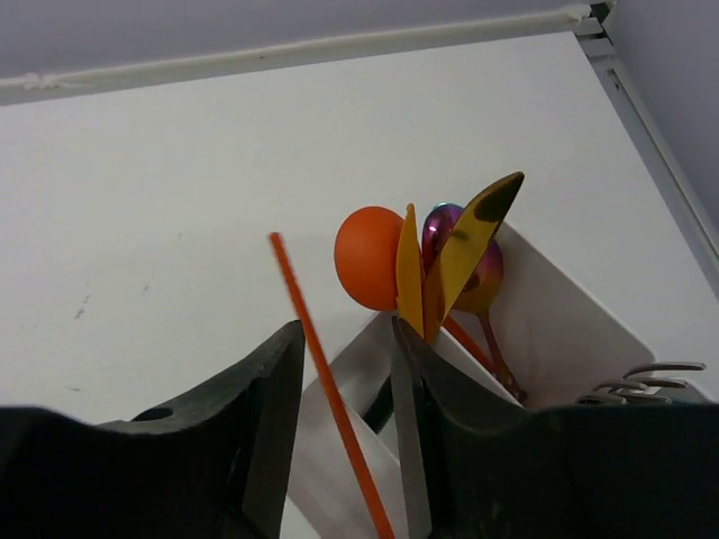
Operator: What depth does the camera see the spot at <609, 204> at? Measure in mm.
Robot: Depth: 352 mm.
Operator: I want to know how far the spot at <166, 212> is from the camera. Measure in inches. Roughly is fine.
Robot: Depth: 13 in.
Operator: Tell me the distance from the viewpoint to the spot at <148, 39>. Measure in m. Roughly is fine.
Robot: Estimated at 0.38 m.
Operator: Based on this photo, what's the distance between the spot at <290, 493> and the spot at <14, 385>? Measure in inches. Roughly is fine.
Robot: I'd say 7 in.
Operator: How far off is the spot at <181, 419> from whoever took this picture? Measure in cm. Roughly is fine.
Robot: That's 7 cm.
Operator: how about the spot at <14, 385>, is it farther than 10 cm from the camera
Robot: yes
